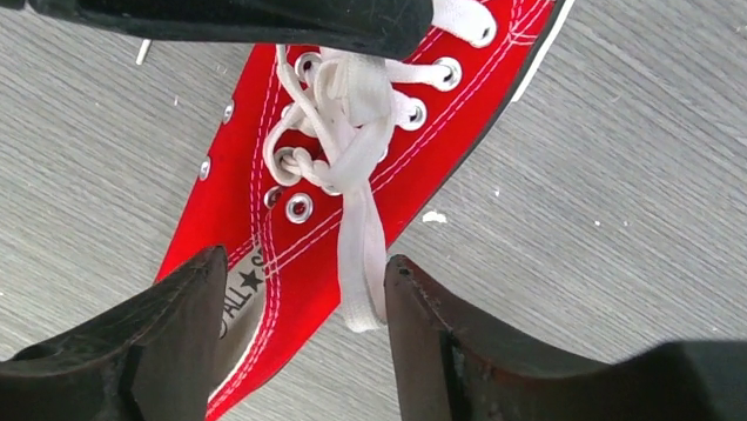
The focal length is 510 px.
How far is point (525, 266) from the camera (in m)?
0.22
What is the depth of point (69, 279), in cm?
23.5
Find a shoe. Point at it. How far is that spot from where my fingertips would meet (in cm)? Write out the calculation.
Where the fingertips would meet: at (302, 262), depth ~ 14.9 cm
Shoe: at (304, 215), depth ~ 16.4 cm
Forward = object depth - fingertip depth = 16.4 - 14.9 = 1.5 cm
Right of the fingertips ~ 0.1 cm
Down from the fingertips ~ -1.3 cm
Distance = sqrt(forward**2 + right**2 + down**2) = sqrt(1.5**2 + 0.1**2 + (-1.3)**2) = 2.0 cm
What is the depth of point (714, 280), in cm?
21.8
